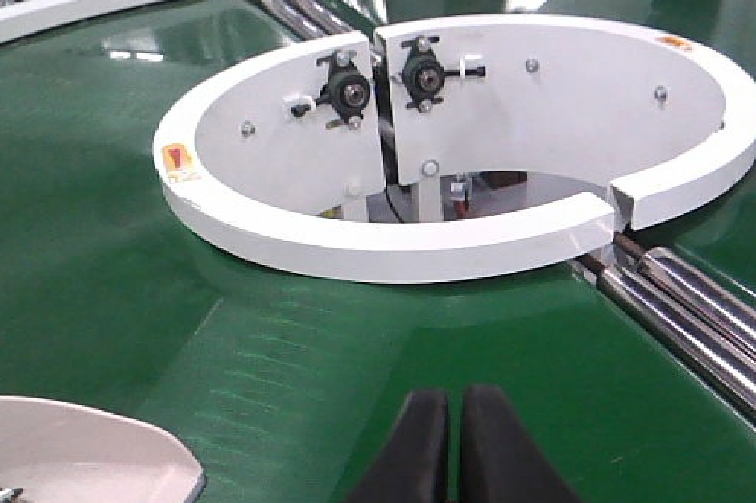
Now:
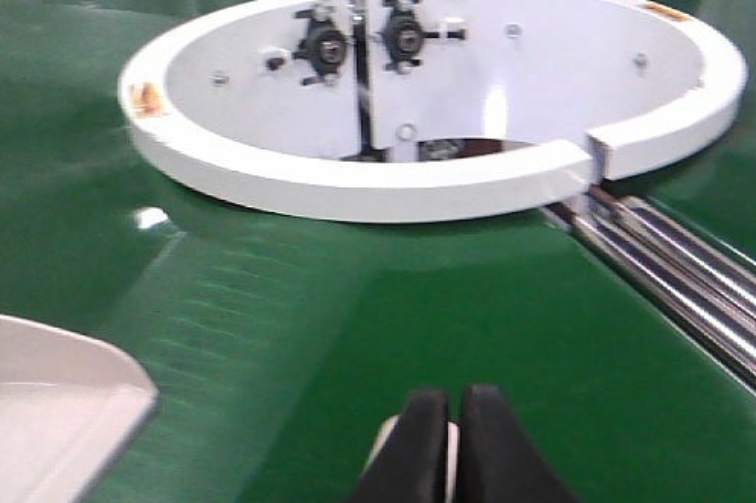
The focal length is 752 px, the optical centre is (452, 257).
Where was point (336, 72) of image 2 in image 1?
[359, 114]
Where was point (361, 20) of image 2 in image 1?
[382, 61]
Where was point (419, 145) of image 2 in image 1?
[444, 179]
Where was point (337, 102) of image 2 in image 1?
[362, 143]
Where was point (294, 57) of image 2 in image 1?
[318, 102]
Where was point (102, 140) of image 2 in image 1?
[138, 202]
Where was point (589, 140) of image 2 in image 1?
[612, 192]
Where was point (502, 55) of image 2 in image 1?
[521, 89]
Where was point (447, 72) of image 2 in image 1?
[468, 108]
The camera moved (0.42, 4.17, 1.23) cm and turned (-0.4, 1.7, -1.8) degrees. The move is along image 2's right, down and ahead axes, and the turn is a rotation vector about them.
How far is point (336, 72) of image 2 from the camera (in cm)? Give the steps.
Same point in image 1: (359, 114)
Lens distortion: small
With the camera's turn undone = (359, 114) rotated by (0.4, -1.7, 1.8) degrees = (341, 105)
Disparity in y = 105 - 72 = 33 px
Pixels from centre = 105 - 257 = -152 px
Depth = (focal length * move down - pixels from centre * move ahead) / disparity = (752 * 4.17 - (-152) * 1.23) / 33 = (3135.84 - (-186.96)) / 33 = 3322.8 / 33 = 100.7 cm
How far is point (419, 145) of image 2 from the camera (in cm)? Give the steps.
Same point in image 1: (444, 179)
Lens distortion: small
With the camera's turn undone = (444, 179) rotated by (0.4, -1.7, 1.8) degrees = (424, 173)
Disparity in y = 173 - 145 = 28 px
Pixels from centre = 173 - 257 = -84 px
Depth = (focal length * move down - pixels from centre * move ahead) / disparity = (752 * 4.17 - (-84) * 1.23) / 28 = (3135.84 - (-103.32)) / 28 = 3239.16 / 28 = 115.7 cm
